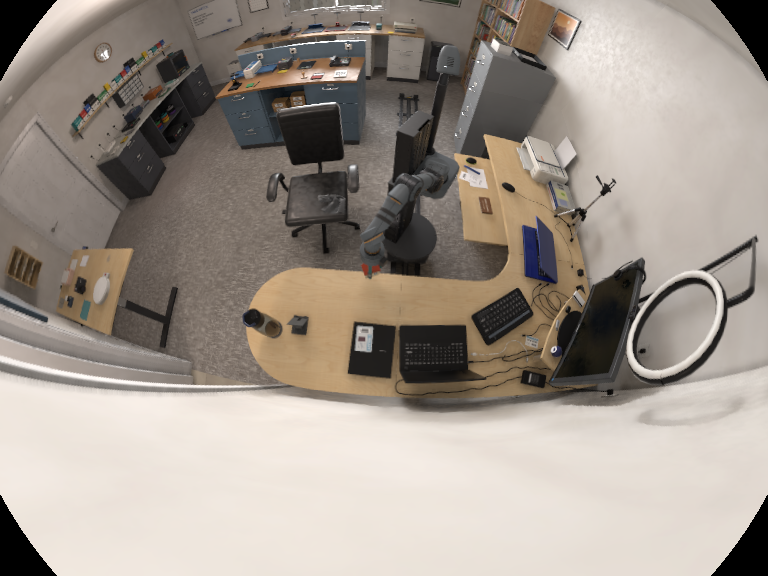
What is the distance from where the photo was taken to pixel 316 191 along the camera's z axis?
1.831 m

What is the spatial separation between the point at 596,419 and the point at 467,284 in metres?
0.943

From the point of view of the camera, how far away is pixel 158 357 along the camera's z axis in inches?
54.62

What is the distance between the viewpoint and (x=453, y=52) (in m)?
0.762

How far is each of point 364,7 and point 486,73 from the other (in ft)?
9.403

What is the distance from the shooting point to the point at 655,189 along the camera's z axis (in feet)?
2.537

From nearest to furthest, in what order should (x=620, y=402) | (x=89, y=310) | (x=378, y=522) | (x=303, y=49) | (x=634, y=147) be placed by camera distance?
1. (x=378, y=522)
2. (x=620, y=402)
3. (x=634, y=147)
4. (x=89, y=310)
5. (x=303, y=49)

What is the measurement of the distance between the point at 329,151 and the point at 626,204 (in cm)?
205.8

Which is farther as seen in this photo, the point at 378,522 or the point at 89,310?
the point at 89,310

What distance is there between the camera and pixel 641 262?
77.7 centimetres

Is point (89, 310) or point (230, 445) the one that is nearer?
point (230, 445)

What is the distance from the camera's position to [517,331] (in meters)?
1.257

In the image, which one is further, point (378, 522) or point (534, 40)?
point (534, 40)

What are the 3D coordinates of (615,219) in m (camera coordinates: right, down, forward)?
(1.413, -0.418, 1.124)

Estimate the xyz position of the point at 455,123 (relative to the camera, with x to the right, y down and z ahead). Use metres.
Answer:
(0.939, -2.160, 2.896)

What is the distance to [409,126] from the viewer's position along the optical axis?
41.55 inches

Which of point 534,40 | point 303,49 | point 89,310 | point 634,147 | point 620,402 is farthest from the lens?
point 303,49

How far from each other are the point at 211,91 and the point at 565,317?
5.576 meters

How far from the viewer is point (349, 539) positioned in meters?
0.131

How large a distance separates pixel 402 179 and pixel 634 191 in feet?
4.484

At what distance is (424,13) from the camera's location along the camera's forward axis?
7.837ft

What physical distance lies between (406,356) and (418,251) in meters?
0.976

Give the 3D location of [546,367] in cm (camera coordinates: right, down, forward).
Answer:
(88.3, 43.2, 119.4)
